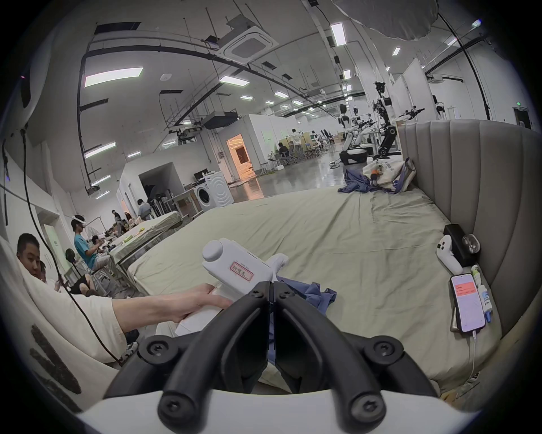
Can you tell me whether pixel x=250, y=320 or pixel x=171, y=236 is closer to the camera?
Pixel x=250, y=320.
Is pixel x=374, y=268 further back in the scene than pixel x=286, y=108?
No.
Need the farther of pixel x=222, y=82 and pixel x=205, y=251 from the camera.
Pixel x=222, y=82.
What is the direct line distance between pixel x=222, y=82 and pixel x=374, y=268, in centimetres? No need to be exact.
534 cm.
